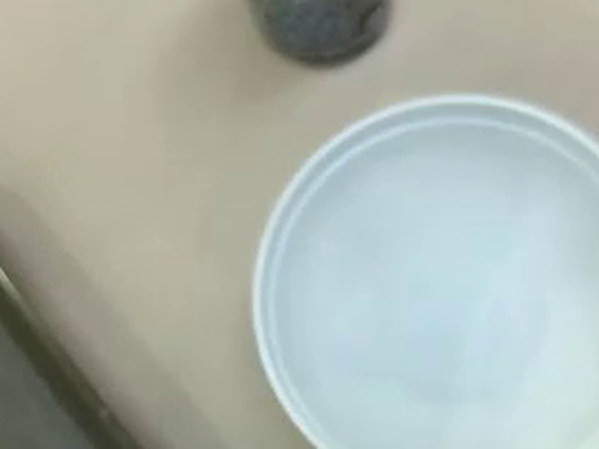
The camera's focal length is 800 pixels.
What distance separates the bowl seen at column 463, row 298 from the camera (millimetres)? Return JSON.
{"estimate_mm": 247}

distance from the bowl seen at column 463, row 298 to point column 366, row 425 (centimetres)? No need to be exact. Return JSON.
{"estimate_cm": 5}

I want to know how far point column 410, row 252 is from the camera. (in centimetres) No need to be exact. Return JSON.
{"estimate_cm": 25}

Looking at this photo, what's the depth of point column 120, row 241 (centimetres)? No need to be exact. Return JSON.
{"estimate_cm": 28}

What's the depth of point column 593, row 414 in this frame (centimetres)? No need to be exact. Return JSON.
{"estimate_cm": 21}

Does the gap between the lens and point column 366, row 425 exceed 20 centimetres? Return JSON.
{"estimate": true}

